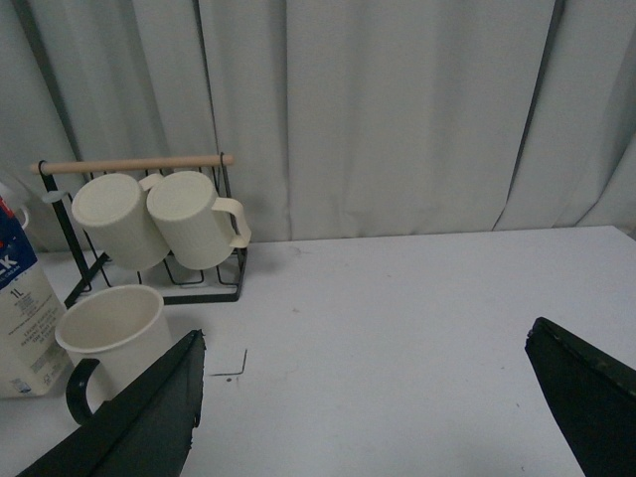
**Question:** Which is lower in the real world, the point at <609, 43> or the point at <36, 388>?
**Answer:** the point at <36, 388>

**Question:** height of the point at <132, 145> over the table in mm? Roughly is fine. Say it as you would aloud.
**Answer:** one hundred eighty-one millimetres

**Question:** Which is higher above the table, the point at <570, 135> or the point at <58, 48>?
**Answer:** the point at <58, 48>

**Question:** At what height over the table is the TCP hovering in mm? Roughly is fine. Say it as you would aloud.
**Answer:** two hundred sixty-two millimetres

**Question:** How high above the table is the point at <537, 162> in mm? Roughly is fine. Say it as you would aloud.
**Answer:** one hundred thirty-four millimetres

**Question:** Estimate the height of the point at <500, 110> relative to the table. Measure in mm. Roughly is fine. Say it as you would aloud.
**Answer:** two hundred thirteen millimetres

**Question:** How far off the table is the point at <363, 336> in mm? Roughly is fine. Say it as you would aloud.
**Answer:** zero millimetres

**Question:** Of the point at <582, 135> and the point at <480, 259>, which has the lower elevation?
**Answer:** the point at <480, 259>

